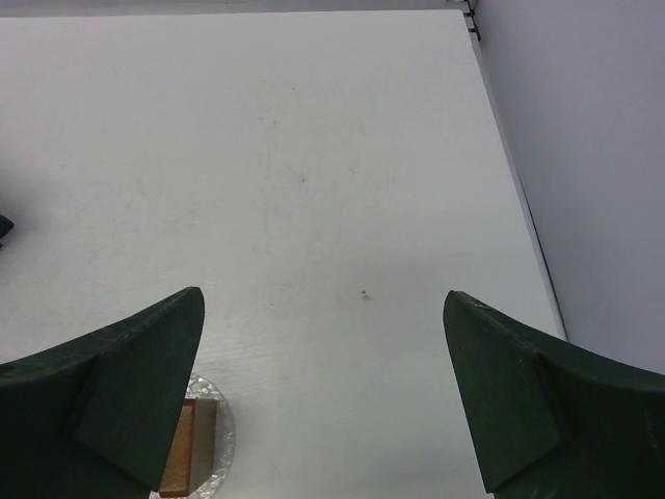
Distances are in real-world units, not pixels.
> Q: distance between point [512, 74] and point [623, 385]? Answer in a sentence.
As the crow flies, point [512, 74] to point [623, 385] is 53.1cm.
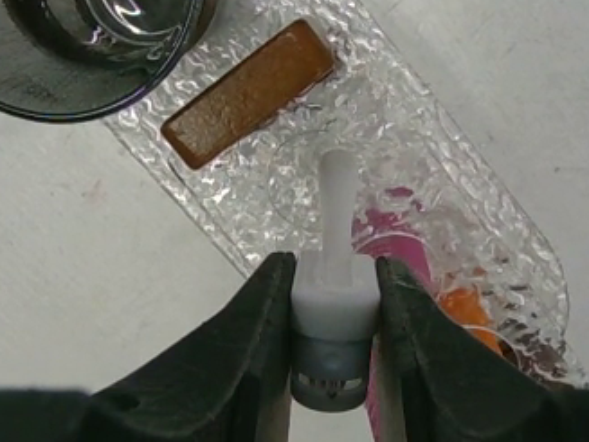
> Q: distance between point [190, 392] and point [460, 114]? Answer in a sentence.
As the crow flies, point [190, 392] to point [460, 114] is 24.9cm.
